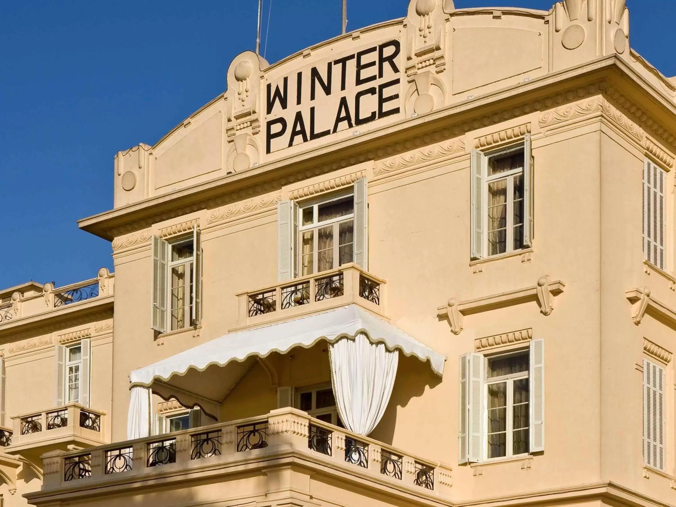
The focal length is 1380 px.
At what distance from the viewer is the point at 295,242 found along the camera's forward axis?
27094 millimetres

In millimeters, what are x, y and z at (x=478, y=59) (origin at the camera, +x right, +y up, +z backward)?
(2599, 3575, -25516)

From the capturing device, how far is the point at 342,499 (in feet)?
72.3

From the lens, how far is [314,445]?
869 inches

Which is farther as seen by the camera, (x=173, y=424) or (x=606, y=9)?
(x=173, y=424)

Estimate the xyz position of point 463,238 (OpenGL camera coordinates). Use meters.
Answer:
(2.27, 0.27, -24.91)

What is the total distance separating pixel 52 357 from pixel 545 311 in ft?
49.0

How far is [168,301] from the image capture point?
1133 inches

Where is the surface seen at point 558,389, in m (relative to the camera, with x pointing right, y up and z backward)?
(3.68, -2.28, -23.12)

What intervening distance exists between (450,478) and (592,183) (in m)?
5.61

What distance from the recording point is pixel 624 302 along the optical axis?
23.7 m

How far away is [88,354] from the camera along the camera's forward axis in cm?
3303

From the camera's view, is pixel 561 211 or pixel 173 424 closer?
pixel 561 211

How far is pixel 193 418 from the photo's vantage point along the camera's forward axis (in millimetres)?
27688

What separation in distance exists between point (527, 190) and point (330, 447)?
574 cm

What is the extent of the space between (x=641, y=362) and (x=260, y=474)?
7016mm

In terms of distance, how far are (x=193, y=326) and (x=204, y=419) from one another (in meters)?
1.91

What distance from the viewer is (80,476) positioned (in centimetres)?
2447

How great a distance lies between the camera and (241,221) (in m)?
28.2

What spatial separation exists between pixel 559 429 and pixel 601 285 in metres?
2.51
